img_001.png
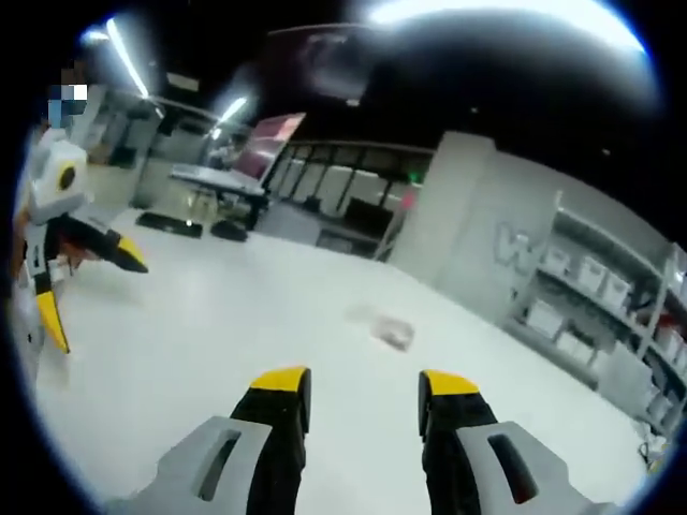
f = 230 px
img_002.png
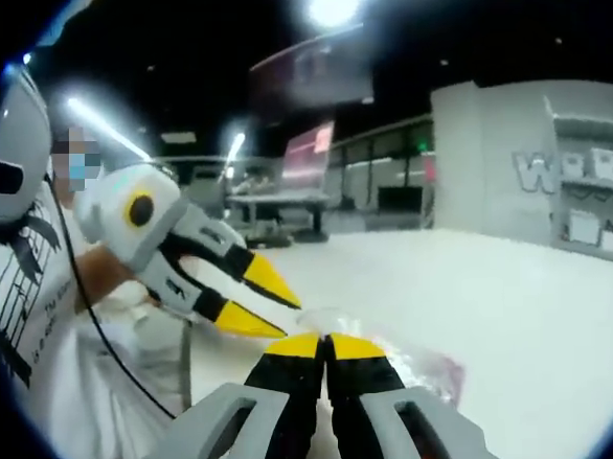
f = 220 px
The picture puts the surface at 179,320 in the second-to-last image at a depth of one hundred eighty-five millimetres.
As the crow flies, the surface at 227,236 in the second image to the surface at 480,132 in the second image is two thousand nine hundred twenty-nine millimetres.
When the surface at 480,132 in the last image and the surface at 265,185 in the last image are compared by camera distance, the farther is the surface at 265,185 in the last image.
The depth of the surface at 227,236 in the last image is one hundred sixty-two millimetres.
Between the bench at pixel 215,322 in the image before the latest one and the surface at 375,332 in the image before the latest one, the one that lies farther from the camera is the surface at 375,332 in the image before the latest one.
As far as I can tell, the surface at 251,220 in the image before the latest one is seven hundred seventeen millimetres from the camera.
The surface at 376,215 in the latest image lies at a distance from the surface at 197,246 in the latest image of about two thousand two hundred seventy-five millimetres.
